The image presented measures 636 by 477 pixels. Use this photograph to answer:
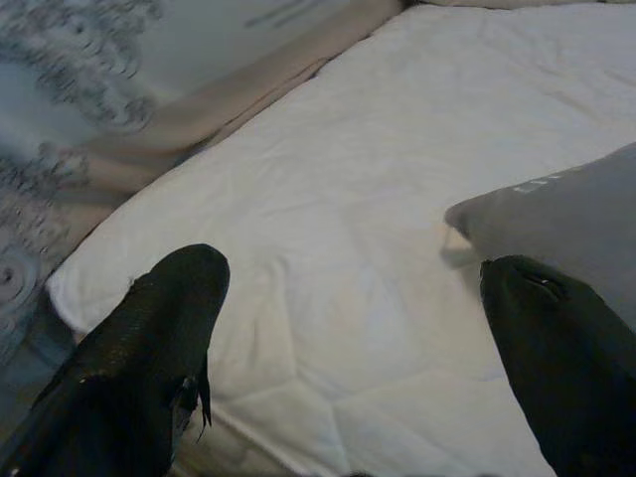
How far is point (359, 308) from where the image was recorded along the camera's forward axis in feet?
1.133

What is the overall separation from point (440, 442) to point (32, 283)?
1.374ft

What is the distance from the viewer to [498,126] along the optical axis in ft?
1.847

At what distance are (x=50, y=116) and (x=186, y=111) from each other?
0.592 ft

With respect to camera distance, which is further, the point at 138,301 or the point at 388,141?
the point at 388,141

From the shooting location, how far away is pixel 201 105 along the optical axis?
23.89 inches

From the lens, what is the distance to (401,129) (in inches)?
22.95

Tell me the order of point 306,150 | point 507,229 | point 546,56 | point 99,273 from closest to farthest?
point 507,229, point 99,273, point 306,150, point 546,56

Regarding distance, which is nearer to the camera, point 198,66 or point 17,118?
point 17,118

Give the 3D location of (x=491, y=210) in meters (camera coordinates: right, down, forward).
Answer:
(0.140, -0.024, 0.332)

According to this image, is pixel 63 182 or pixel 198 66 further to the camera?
pixel 198 66

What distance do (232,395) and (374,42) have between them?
32.06 inches

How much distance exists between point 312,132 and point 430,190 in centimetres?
21.5

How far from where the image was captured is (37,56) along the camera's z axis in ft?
1.427

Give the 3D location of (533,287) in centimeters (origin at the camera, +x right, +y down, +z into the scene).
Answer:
(4.2, 1.0, 8.0)

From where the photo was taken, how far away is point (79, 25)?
1.525 feet

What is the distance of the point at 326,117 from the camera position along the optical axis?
24.92 inches

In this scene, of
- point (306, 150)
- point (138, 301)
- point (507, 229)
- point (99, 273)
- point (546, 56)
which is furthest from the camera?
point (546, 56)

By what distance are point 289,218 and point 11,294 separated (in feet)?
0.953

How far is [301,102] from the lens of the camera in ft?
2.265

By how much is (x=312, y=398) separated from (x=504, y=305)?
23.9 centimetres

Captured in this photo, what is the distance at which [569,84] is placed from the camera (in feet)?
2.073

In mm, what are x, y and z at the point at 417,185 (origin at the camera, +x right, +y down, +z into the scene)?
(114, -64, 479)
